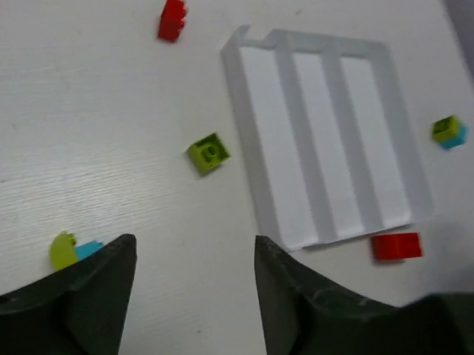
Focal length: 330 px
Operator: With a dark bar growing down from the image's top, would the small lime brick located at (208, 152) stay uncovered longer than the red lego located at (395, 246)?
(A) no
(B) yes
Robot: (A)
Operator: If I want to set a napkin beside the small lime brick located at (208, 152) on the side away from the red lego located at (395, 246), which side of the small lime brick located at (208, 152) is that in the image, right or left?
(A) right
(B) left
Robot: (B)
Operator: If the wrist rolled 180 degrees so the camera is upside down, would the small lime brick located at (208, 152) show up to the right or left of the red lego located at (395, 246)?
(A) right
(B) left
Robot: (A)
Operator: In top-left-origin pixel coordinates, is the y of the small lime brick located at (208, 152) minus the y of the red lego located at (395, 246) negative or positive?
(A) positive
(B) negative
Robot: (B)
